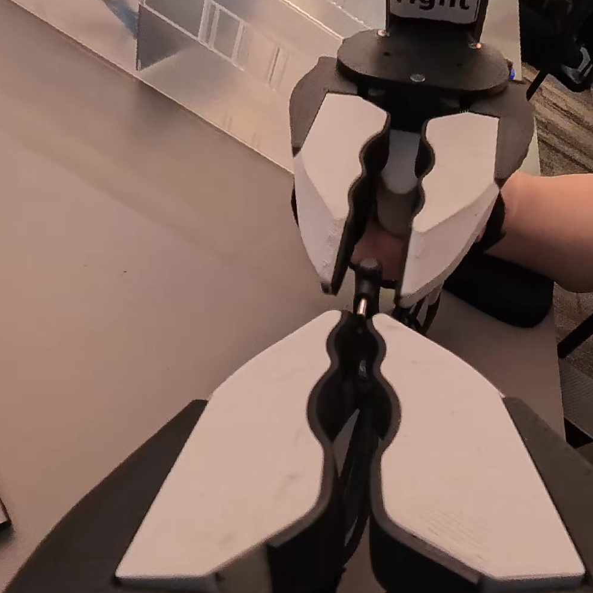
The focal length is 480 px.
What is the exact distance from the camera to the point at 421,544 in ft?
0.204

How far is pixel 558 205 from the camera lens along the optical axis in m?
0.354

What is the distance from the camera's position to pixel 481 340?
1.066ft

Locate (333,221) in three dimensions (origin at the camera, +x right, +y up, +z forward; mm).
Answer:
(13, 22, 151)

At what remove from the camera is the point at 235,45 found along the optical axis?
323mm

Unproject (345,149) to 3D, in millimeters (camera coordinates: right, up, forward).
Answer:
(19, 50, 175)

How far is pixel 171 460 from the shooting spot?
82 millimetres

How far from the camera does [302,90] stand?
0.667 feet

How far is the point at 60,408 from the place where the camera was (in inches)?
8.19

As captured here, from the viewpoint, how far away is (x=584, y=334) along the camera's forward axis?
0.794 metres

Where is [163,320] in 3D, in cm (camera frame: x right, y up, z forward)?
(-6.4, -1.4, 25.2)

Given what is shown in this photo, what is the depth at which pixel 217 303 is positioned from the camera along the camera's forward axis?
0.886 feet
